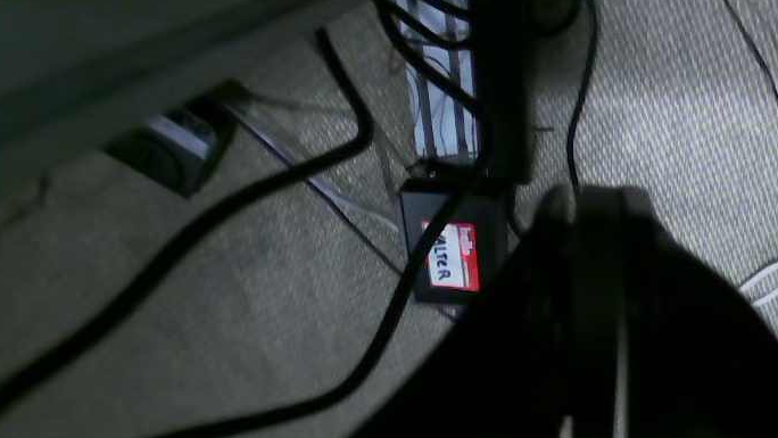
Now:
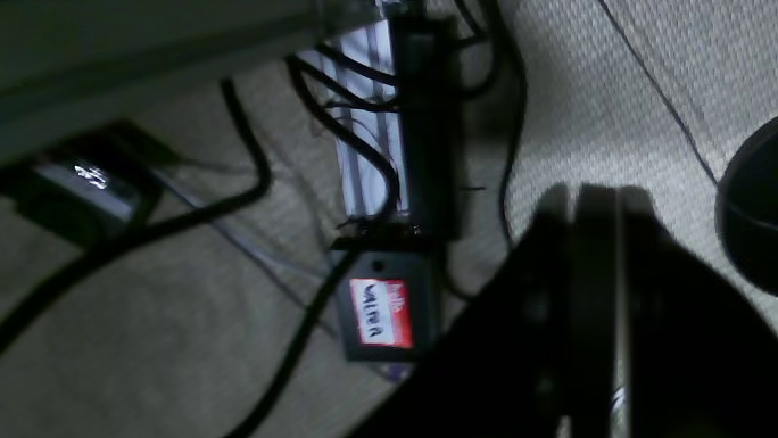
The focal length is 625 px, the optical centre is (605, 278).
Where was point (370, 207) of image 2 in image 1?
[440, 148]
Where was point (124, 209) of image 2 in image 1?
[202, 148]
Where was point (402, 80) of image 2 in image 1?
[475, 15]
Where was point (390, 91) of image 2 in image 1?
[463, 27]
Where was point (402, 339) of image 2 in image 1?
[470, 282]
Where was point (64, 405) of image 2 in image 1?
[144, 335]
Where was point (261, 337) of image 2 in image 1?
[329, 275]
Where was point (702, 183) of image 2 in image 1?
out of view
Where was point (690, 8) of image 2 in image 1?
out of view
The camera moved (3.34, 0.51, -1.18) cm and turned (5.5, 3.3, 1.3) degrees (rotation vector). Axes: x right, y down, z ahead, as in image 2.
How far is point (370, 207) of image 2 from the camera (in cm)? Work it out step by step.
Same point in image 1: (440, 148)
Lens distortion: small
Corrected for the turn = (440, 148) rotated by (-5.5, -3.3, -1.3) degrees = (401, 212)
Shift in x = 401 - 370 = 31 px
Pixels from centre = 401 - 605 = -204 px
Depth = (focal length * move right - pixels from centre * move ahead) / shift = (625 * 3.34 - (-204) * (-1.18)) / 31 = (2087.5 - 240.72) / 31 = 1846.78 / 31 = 59.6 cm
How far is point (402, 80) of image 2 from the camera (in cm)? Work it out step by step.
Same point in image 1: (475, 15)
Lens distortion: small
Corrected for the turn = (475, 15) rotated by (-5.5, -3.3, -1.3) degrees = (437, 83)
Shift in x = 437 - 402 = 35 px
Pixels from centre = 437 - 605 = -168 px
Depth = (focal length * move right - pixels from centre * move ahead) / shift = (625 * 3.34 - (-168) * (-1.18)) / 35 = (2087.5 - 198.24) / 35 = 1889.26 / 35 = 54.0 cm
